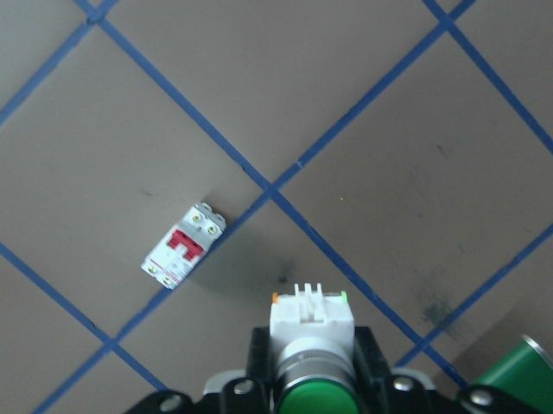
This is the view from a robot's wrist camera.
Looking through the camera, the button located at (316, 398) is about 12 cm away.
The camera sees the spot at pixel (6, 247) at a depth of 41 cm.
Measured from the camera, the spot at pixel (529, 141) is 41 cm away.
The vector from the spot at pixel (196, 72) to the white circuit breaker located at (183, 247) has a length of 17 cm.
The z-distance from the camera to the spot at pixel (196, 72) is 39 cm.
